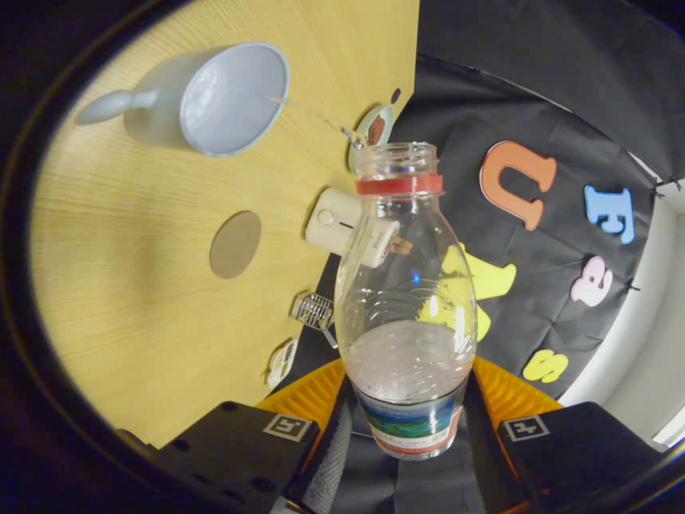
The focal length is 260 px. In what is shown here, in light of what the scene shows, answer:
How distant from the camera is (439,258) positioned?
3.38 inches

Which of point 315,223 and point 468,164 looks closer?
point 315,223

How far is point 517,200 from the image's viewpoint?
2.510 ft

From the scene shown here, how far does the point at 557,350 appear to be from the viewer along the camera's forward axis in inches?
32.45

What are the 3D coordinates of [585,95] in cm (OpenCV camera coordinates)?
(85.6, -75.1, 46.0)

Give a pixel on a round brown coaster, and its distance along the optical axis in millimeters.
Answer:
[235,245], 403 millimeters

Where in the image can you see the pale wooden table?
(131,310)

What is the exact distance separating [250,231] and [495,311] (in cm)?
88.3

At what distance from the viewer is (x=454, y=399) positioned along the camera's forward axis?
94 mm

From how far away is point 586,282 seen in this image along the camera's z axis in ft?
2.51

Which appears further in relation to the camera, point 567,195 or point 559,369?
point 559,369

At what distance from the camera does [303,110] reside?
1.204 ft

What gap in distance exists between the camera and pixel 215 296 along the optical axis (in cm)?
40.0

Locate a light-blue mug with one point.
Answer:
(219, 99)

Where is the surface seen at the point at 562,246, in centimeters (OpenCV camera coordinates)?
(86.1, -5.2, 76.3)

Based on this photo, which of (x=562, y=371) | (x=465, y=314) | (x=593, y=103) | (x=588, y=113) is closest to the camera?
(x=465, y=314)

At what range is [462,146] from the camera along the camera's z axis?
756 mm

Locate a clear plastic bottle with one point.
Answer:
[406,295]

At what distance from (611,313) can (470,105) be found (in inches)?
52.71

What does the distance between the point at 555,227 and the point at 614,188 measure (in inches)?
19.96

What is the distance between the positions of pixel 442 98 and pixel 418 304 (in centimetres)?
102.2
